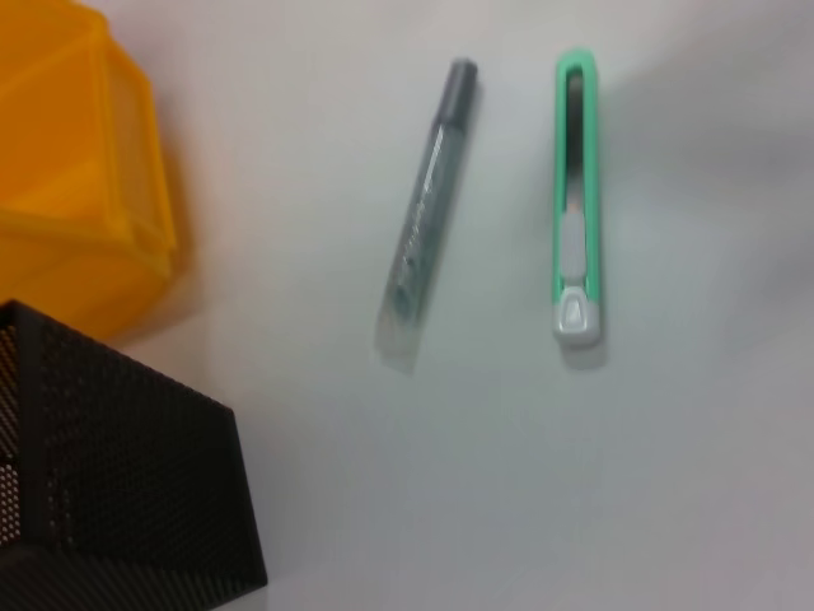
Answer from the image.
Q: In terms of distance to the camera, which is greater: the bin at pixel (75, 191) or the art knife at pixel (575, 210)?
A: the bin
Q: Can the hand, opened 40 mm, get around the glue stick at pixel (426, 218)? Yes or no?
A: yes
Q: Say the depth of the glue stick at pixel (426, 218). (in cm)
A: 33.9 cm
